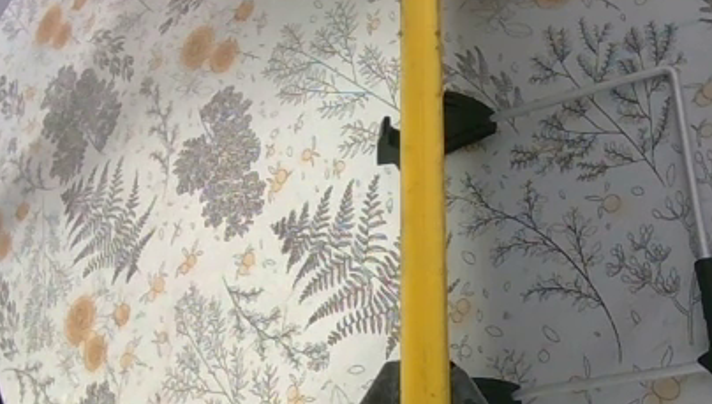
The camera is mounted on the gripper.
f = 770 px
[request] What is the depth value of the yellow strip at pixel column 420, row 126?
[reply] The photo places the yellow strip at pixel column 420, row 126 at a depth of 11.0cm.
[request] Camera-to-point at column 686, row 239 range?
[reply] Measured from the camera, the point at column 686, row 239 is 32.9cm away.
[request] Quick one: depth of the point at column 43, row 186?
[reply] The depth of the point at column 43, row 186 is 73.3cm.
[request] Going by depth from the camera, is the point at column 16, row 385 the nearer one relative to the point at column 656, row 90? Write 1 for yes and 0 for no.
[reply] 0
